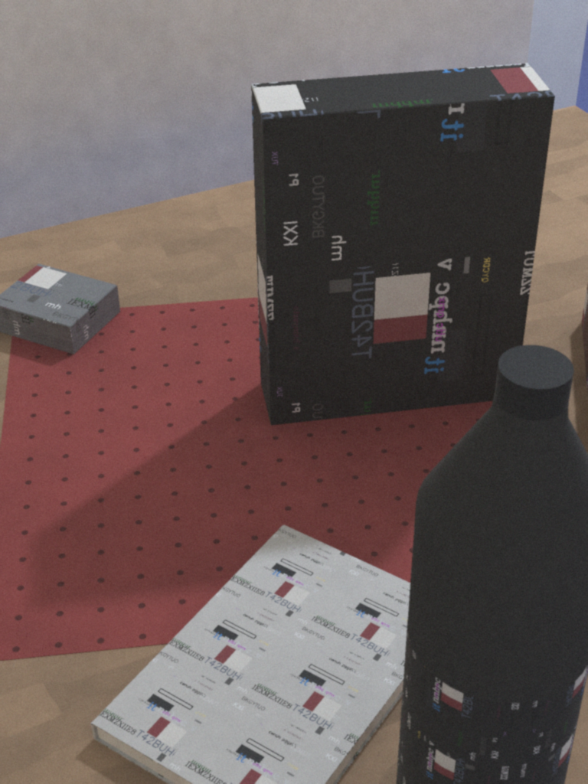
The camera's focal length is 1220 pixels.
Is the box near (394, 236) more distant from the camera than 200 cm? Return a boolean. Answer: False
Verify: the bottle near (500, 591) has smaller depth from the camera than the book near (270, 674). Return a boolean. Answer: True
What's the distance from my viewpoint to pixel (170, 38)? Answer: 127.8 cm.
Which is nearer to the camera, would you say: pixel (259, 197) or pixel (229, 653)? Answer: Pixel (229, 653).
the depth at pixel (388, 665)? Answer: 74.3 cm.
Compute the depth of pixel (490, 266) in camera coordinates. Answer: 89.5 cm.
How far is pixel (120, 445) from me, looking through this camera? Answer: 93.6 cm.
